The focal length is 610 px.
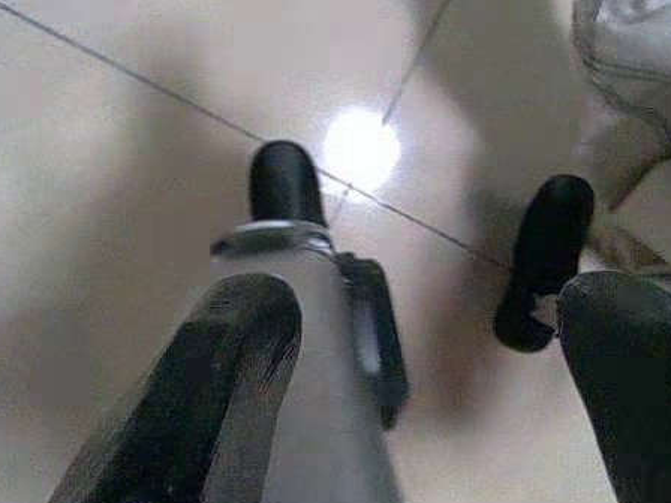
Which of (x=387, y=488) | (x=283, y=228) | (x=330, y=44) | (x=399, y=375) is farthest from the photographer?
(x=330, y=44)

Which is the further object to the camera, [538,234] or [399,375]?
[538,234]

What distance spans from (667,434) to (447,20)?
0.56 meters

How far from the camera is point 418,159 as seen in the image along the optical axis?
0.60 metres

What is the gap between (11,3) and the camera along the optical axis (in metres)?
0.56

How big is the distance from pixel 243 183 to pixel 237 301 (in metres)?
0.53

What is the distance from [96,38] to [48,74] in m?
0.06

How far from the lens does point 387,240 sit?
622mm

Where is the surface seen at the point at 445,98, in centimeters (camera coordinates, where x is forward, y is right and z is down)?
(58.8, 10.8, -15.1)

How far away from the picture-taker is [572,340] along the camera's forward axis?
9.9cm

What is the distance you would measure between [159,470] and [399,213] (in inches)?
22.24

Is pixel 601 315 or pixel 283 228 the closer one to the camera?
pixel 601 315

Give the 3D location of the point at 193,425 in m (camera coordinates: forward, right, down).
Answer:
(0.064, -0.015, 0.018)

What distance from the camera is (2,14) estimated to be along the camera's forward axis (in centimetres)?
55.8

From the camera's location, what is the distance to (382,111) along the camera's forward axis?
58.9 centimetres

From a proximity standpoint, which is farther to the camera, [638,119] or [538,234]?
[538,234]

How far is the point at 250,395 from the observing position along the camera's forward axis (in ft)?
0.25

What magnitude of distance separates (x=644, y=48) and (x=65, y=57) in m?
0.50

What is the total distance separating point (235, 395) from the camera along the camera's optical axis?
7.1 cm

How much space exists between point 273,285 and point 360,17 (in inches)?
20.52

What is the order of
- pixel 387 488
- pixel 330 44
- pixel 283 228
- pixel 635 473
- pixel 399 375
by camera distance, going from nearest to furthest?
pixel 635 473 < pixel 387 488 < pixel 399 375 < pixel 283 228 < pixel 330 44

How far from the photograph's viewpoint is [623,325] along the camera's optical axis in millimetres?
81

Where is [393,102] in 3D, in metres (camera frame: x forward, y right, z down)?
(0.588, 0.056, -0.145)
